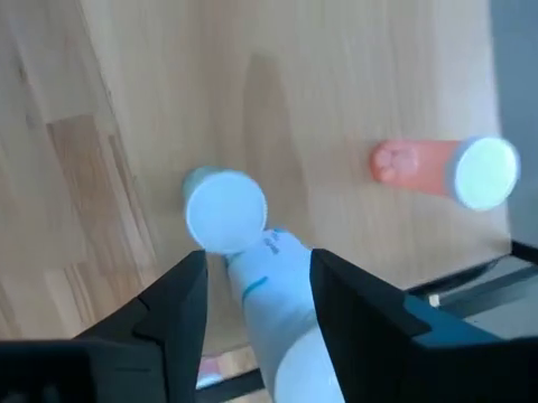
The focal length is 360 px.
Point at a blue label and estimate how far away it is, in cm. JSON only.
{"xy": [270, 300], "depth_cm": 11.8}
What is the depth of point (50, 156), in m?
0.301
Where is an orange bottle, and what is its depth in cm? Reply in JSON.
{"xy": [442, 171], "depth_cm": 13.9}
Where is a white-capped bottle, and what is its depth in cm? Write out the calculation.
Location: (225, 208)
Opposite edges: (225, 169), (225, 254)
Apparent span = 254 - 169 = 85 px
Real span ≈ 2.7 cm
Depth = focal length * real span / apparent span = 360 * 2.7 / 85 = 11.4 cm
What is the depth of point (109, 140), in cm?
30.9
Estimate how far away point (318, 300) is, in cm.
9.7
